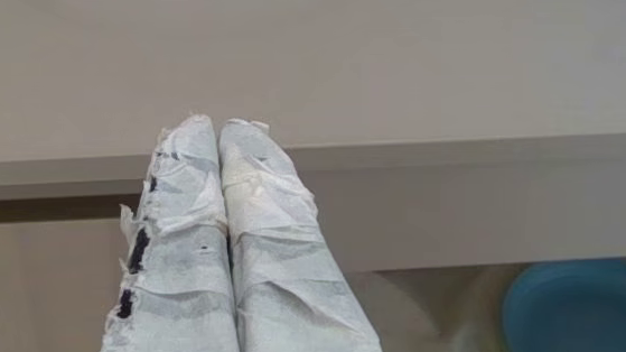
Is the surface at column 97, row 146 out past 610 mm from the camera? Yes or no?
No.
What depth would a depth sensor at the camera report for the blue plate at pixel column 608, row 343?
801 mm.
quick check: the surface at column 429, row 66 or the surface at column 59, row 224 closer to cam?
The surface at column 59, row 224.
